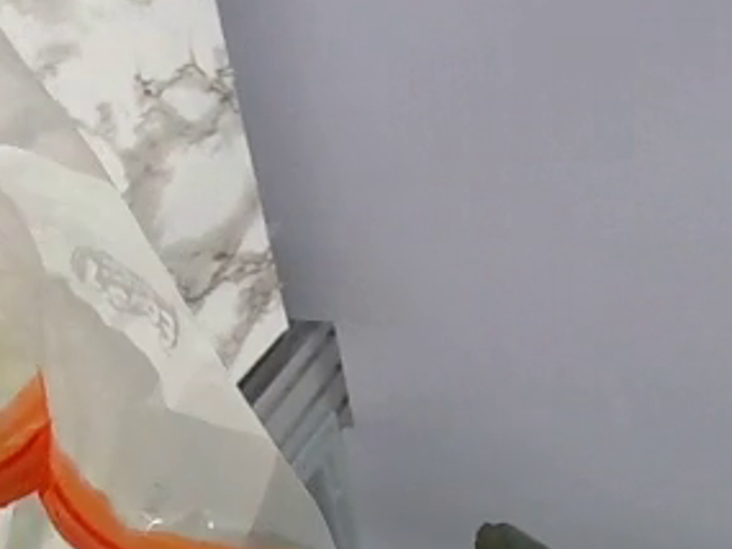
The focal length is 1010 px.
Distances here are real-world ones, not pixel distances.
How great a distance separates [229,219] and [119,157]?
0.11 metres

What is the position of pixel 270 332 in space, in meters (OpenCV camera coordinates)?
(-0.063, 0.038, 0.667)

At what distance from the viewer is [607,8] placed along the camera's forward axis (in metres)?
0.57

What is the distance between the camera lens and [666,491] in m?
0.68

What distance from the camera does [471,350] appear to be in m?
0.70

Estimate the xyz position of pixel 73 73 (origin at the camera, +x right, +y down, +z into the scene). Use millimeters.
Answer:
(-140, -96, 483)

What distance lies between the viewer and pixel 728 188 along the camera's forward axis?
0.58 metres

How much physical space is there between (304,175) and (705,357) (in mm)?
274

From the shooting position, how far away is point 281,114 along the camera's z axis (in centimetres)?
66.2

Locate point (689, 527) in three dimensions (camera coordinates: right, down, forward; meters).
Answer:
(0.215, 0.169, 0.685)

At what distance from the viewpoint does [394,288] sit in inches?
27.54

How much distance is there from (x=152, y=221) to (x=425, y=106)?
185mm

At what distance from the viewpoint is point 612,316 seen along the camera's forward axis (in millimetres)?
645

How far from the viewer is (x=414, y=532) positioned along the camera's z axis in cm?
79.2

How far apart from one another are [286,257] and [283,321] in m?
0.06

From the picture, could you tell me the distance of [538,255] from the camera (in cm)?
64.8

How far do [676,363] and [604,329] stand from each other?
4.7 cm
